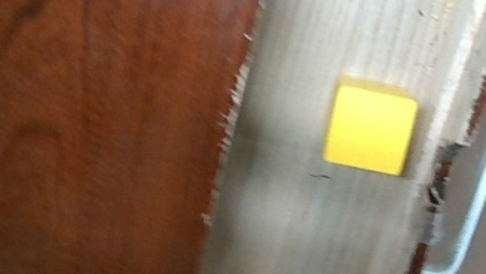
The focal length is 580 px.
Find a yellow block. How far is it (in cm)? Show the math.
Position in the image: (373, 113)
Edge pixels: (332, 117), (411, 134)
Span in pixels = √((411 − 332)² + (134 − 117)²) = 81 px
Real span ≈ 4.9 cm
Distance = focal length × real span ÷ span in pixels = 580 × 4.9 ÷ 81 = 35.1 cm
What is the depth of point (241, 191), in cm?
41.5
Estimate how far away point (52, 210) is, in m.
0.33
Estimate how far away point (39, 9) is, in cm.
30.9
